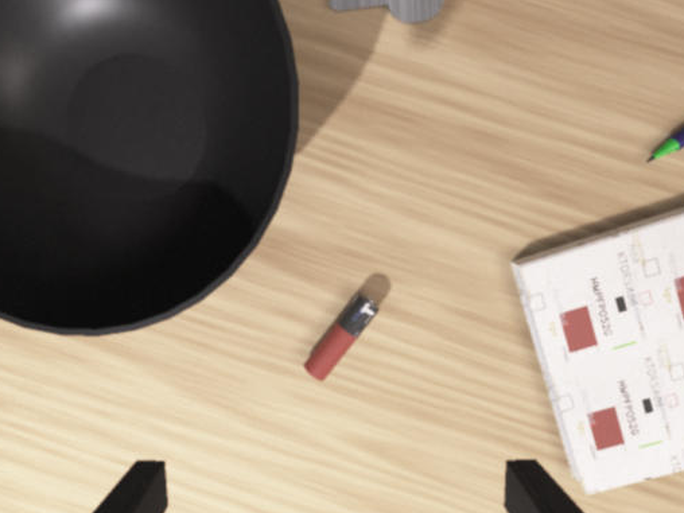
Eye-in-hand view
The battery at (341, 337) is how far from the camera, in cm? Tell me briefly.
Looks like 23.0 cm.
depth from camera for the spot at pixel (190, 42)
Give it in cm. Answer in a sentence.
I'd estimate 21.4 cm.
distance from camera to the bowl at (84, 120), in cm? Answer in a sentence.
It's 22.4 cm away.
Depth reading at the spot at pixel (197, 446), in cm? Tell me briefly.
Roughly 25.5 cm.
